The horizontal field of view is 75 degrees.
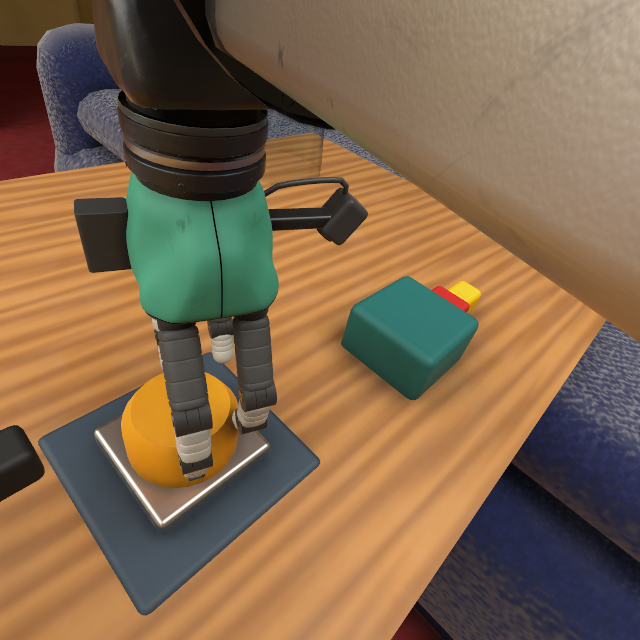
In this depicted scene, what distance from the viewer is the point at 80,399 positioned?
328mm

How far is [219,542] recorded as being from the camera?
0.27 meters

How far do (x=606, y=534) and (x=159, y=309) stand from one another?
1.954 ft

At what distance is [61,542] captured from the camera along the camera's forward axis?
0.833 ft

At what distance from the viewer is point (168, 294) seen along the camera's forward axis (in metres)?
0.18

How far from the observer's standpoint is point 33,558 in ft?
0.81

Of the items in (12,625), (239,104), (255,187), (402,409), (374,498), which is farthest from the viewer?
(402,409)

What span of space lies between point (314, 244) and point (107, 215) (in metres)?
0.40

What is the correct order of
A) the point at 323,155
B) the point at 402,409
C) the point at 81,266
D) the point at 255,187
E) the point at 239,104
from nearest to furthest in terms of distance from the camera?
the point at 239,104, the point at 255,187, the point at 402,409, the point at 81,266, the point at 323,155

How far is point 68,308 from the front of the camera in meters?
0.40

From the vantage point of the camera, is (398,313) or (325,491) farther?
(398,313)

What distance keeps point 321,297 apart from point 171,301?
1.004 ft

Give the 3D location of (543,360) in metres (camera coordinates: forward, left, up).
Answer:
(0.464, -0.250, -0.045)

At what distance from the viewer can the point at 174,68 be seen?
0.13 metres

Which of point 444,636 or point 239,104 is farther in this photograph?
point 444,636

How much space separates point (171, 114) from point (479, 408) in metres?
0.36

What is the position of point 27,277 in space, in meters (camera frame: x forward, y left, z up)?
(0.419, 0.295, 0.043)

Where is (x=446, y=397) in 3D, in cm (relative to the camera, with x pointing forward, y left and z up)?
(39.8, -12.1, -7.4)

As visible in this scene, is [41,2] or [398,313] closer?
[398,313]

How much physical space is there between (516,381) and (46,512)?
41.8cm

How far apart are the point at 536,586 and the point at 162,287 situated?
63.0cm

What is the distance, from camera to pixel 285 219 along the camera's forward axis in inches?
8.55

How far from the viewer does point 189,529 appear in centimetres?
26.9
